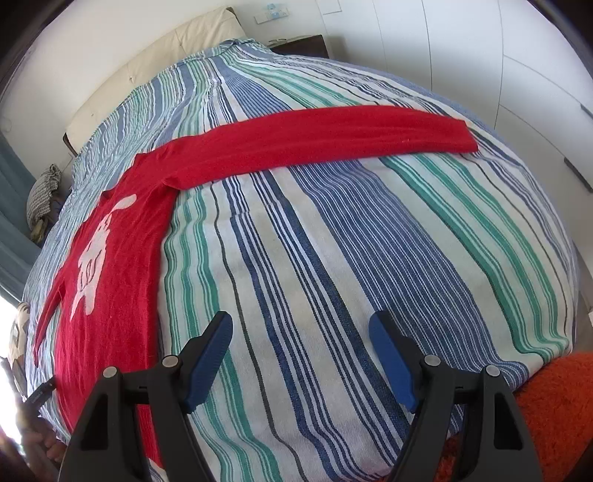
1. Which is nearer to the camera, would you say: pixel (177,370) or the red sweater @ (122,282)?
Between pixel (177,370) and the red sweater @ (122,282), the one more in the foreground is pixel (177,370).
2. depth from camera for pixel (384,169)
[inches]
Pixel (384,169) lies at roughly 6.1 in from the camera.
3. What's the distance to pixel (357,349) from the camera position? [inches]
Pixel (357,349) has a depth from the camera of 4.2 in.
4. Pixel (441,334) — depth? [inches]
From the lens, pixel (441,334) is about 3.7 in away.
